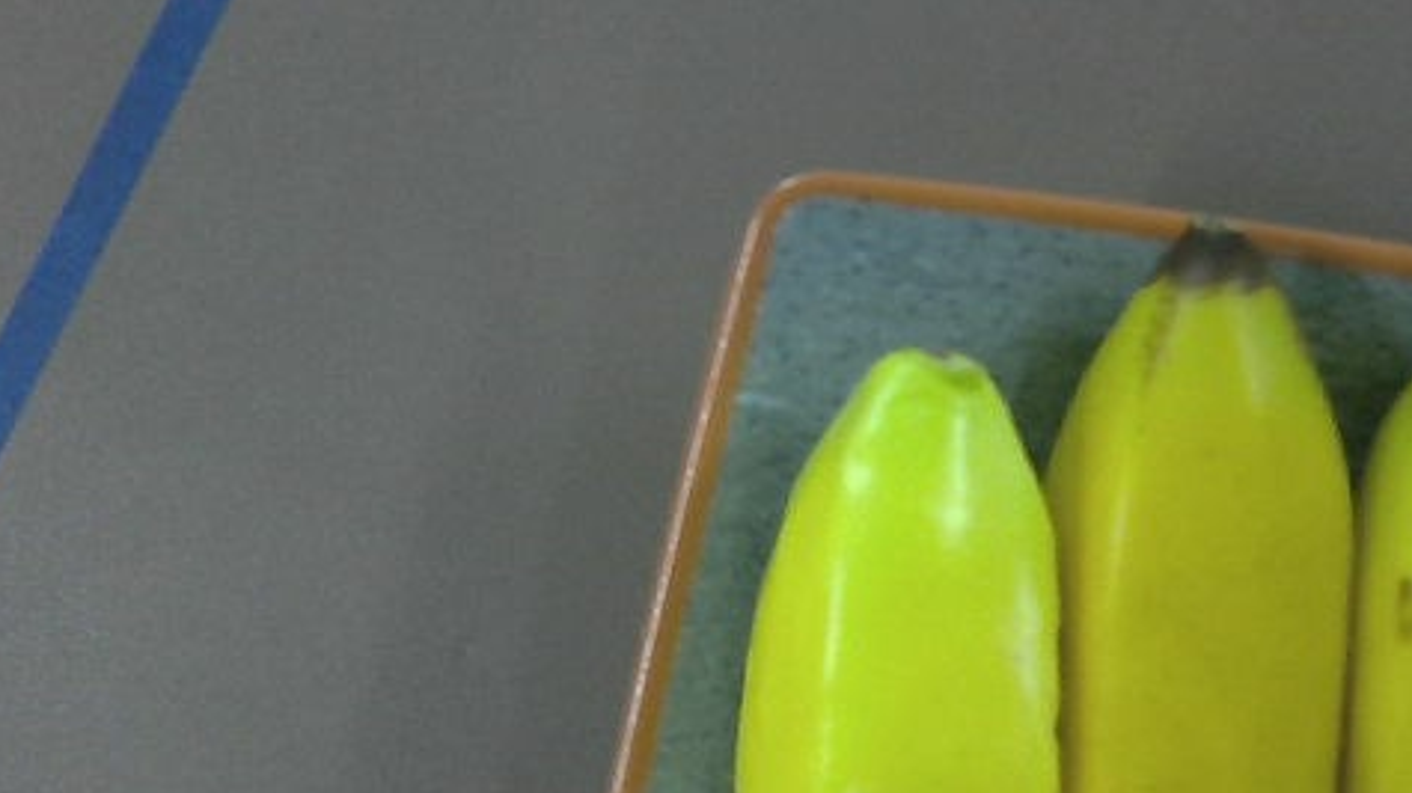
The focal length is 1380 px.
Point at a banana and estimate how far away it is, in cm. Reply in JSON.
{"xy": [1199, 467], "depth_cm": 15.2}
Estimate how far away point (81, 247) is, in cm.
24.1
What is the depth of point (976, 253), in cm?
16.9
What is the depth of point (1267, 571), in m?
0.153
